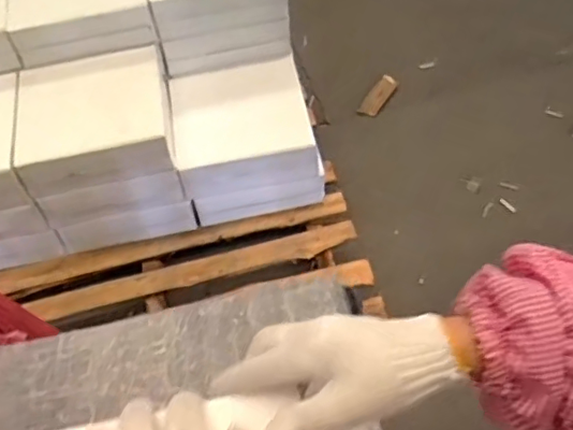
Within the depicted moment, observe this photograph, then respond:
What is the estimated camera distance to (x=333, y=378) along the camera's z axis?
0.380 meters

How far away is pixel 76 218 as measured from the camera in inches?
55.09

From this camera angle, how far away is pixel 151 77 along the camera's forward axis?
4.902ft

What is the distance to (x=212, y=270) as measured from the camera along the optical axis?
1.444 m

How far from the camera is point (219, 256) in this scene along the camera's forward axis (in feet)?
4.714

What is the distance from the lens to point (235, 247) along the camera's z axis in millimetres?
1527

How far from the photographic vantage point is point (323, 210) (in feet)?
4.983

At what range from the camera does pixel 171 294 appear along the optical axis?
143.2cm

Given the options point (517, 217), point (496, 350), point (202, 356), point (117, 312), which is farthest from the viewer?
point (517, 217)

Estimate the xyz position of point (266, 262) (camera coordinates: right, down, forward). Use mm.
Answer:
(-48, 115, 1463)

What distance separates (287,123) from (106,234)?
52.5 centimetres

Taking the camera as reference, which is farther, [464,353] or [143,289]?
[143,289]

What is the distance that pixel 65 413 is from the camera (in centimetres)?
74.6

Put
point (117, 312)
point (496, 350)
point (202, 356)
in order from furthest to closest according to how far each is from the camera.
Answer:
point (117, 312) > point (202, 356) > point (496, 350)

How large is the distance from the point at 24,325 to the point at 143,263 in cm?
57.8

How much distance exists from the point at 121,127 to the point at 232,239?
0.389m

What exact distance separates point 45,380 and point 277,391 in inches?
18.86

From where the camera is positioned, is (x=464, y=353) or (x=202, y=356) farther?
(x=202, y=356)

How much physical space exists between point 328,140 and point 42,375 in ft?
4.252

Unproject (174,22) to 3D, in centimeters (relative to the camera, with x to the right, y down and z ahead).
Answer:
(-27.0, -46.3, 146.0)

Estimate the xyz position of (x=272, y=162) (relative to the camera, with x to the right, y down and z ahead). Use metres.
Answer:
(-0.033, -0.120, 1.399)

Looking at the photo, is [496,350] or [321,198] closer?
[496,350]

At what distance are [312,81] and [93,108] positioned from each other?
0.824m
